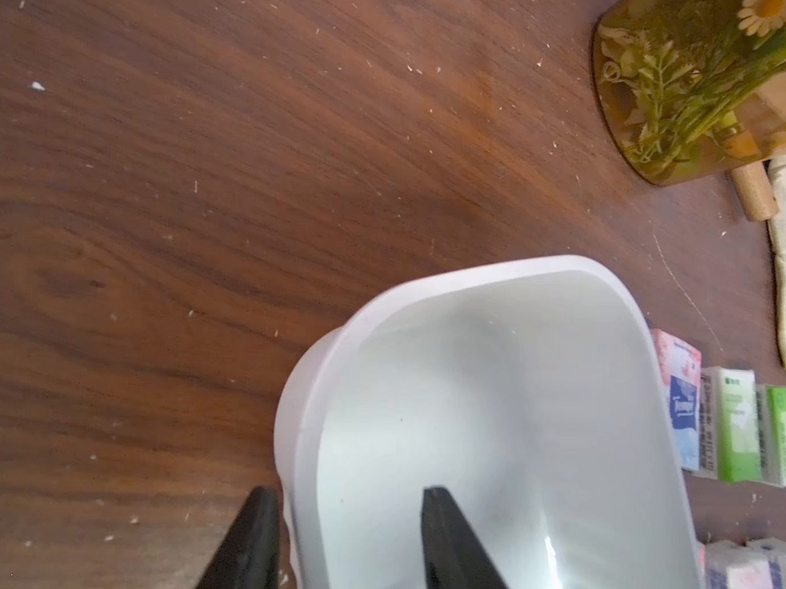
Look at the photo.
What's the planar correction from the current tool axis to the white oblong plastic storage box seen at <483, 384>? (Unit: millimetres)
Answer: Right by 63 millimetres; down by 47 millimetres
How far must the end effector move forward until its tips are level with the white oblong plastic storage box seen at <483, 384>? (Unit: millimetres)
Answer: 92 millimetres
